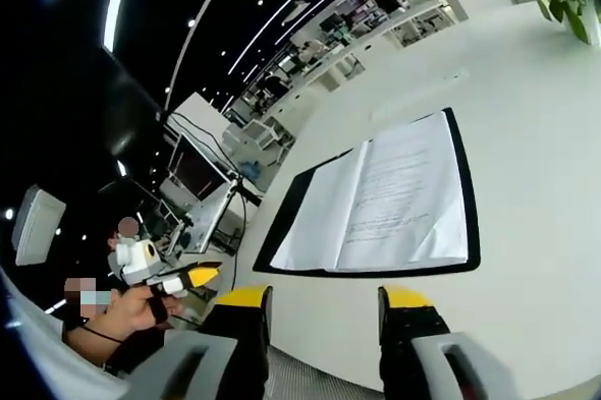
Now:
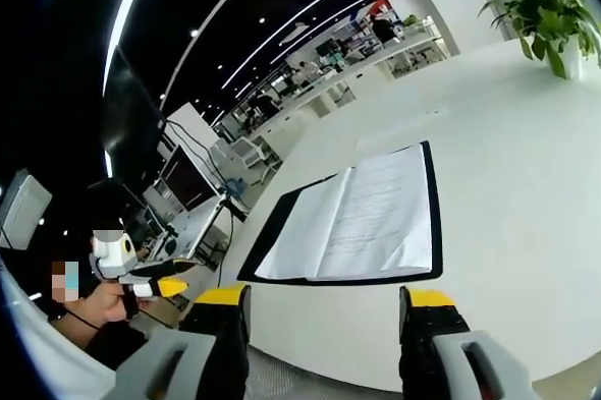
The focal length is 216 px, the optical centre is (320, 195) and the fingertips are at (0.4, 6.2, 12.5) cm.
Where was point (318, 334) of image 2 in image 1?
[340, 333]
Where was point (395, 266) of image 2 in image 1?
[427, 256]
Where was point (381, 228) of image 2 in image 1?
[407, 210]
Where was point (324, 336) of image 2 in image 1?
[346, 335]
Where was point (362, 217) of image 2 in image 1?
[384, 197]
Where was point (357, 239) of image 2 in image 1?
[380, 224]
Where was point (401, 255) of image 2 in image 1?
[432, 243]
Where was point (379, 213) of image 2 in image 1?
[403, 192]
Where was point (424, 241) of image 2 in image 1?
[458, 226]
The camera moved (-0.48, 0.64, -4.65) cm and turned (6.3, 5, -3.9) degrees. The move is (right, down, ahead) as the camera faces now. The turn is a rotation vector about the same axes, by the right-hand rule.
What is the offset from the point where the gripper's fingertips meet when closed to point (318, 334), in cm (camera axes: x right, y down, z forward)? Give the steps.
In image 1: (340, 333)
Lens distortion: large, but it mostly cancels out here
Without the rotation = (340, 333) rotated by (-6.3, -5, 3.9) degrees = (311, 369)
Disparity in y = 369 - 334 = 35 px
Pixels from centre = 369 - 195 = 174 px
Depth = (focal length * move down - pixels from centre * move ahead) / disparity = (216 * 0.64 - 174 * (-4.65)) / 35 = (138.24 - (-809.1)) / 35 = 947.34 / 35 = 27.1 cm
Right of the camera: about -0.4 cm
Down from the camera: about 20.5 cm
Offset = (right, down, depth) - fingertips = (-0.4, 20.5, 27.1) - (0.4, 6.2, 12.5) = (-0.8, 14.3, 14.6) cm
Between the fingers? no
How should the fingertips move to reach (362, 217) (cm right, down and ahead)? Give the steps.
In image 1: (384, 197)
Lens distortion: small
Without the rotation = (384, 197) rotated by (-6.3, -5, 3.9) degrees = (363, 224)
Disparity in y = 224 - 217 = 7 px, too small to triangulate
Estimated depth: about 37.8 cm
Right of the camera = (x - centre x) * depth / focal length = (362 - 320) * 37.8 / 216 = 7.3 cm
Down from the camera = (y - centre y) * depth / focal length = (217 - 195) * 37.8 / 216 = 3.8 cm
Offset = (right, down, depth) - fingertips = (7.3, 3.8, 37.8) - (0.4, 6.2, 12.5) = (6.9, -2.4, 25.3) cm
Between the fingers? no
